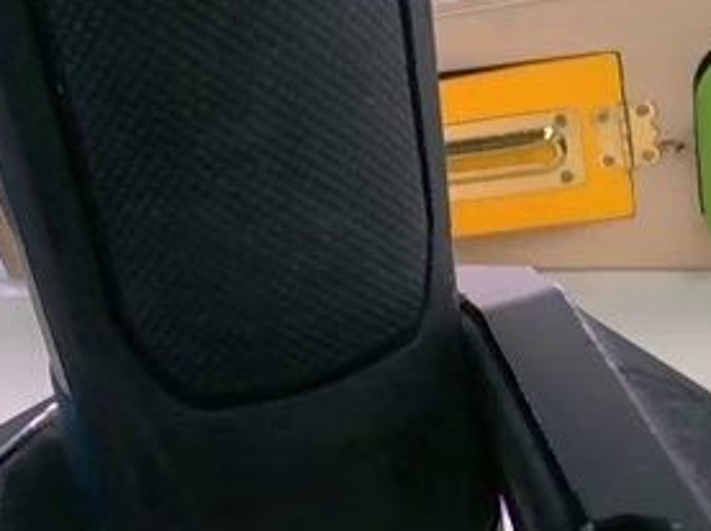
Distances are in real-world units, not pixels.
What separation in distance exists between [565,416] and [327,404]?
0.052 ft

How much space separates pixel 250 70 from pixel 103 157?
1.1 centimetres

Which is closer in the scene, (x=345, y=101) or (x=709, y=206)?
(x=345, y=101)

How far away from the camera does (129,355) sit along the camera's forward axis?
67mm

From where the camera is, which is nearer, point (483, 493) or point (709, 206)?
point (483, 493)

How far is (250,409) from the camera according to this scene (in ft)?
0.23

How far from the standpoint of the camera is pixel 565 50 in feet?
1.43

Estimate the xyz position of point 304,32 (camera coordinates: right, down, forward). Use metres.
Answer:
(-0.003, -0.014, 0.064)

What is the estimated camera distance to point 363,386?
0.07m

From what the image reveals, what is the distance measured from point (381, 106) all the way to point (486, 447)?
0.03 m

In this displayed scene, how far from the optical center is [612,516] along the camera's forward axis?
0.06 meters

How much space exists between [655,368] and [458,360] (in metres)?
0.01

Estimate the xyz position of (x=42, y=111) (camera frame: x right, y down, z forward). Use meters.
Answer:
(-0.019, -0.010, 0.061)

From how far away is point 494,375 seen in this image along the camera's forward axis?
75 mm

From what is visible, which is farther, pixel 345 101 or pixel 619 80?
pixel 619 80

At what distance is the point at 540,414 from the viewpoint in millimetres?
68

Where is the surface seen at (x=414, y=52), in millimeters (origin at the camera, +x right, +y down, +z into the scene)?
(4, -14, 69)

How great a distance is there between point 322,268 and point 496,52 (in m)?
0.39

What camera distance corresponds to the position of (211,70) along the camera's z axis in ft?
0.20

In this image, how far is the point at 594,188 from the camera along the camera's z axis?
44.7 centimetres
